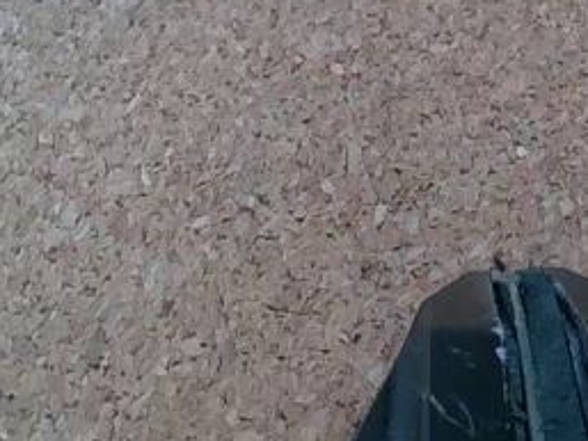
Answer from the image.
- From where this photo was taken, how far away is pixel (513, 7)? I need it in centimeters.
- About 13 centimeters
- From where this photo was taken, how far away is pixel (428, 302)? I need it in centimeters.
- About 9 centimeters
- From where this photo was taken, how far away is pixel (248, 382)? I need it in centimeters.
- About 11 centimeters
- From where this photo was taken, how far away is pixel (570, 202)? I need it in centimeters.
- About 11 centimeters
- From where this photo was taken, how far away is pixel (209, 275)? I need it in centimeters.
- About 12 centimeters
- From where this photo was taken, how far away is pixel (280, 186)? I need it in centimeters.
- About 12 centimeters
